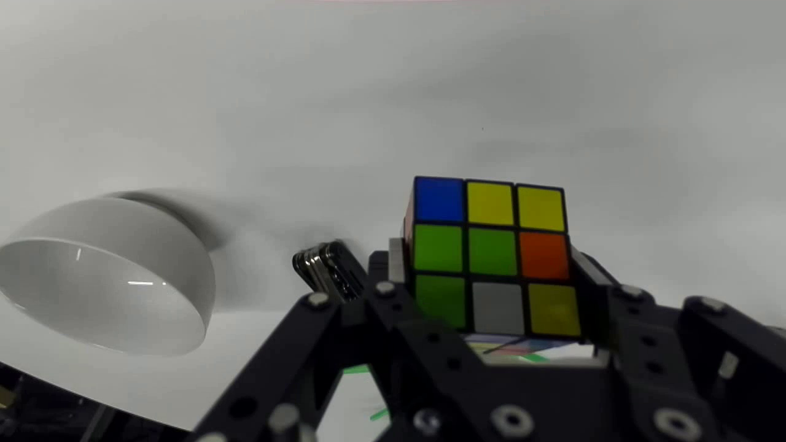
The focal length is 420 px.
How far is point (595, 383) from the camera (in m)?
0.088
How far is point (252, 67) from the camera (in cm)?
25.5
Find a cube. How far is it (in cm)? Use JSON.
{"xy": [552, 298], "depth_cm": 14.2}
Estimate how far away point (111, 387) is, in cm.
63.2
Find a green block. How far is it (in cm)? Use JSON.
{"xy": [492, 243], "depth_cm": 14.9}
